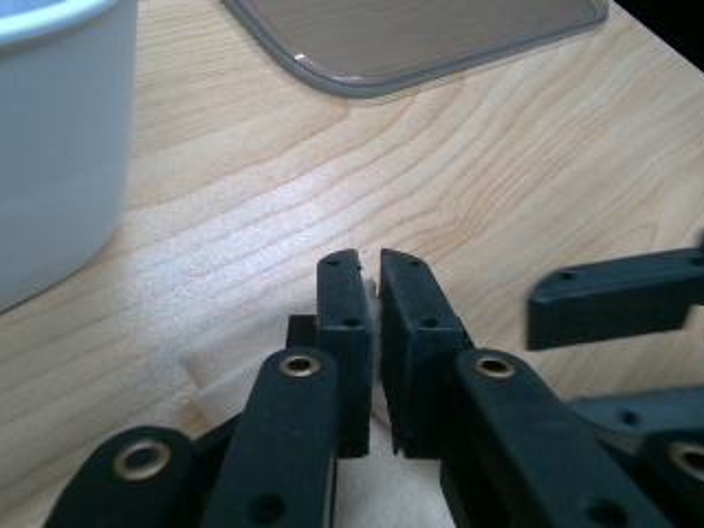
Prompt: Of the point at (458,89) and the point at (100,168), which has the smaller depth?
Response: The point at (100,168).

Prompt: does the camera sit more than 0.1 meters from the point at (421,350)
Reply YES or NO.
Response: NO.

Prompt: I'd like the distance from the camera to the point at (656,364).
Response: 0.191 meters.

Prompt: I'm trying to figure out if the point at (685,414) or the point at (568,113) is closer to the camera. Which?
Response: The point at (685,414).

